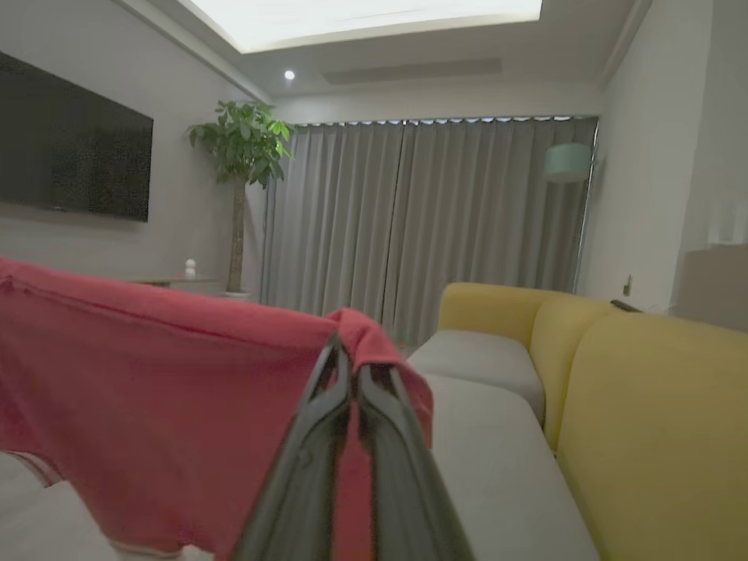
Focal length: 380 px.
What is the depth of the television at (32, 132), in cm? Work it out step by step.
Real span ≈ 69.3 cm
Edge pixels: (22, 204), (41, 70)
Span in the image = √((41 - 22)² + (204 - 70)²) = 135 px
Distance = focal length × real span / span in the image = 380 × 69.3 / 135 = 195.1 cm
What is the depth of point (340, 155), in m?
3.661
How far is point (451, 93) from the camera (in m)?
3.223
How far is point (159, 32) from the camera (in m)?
2.577
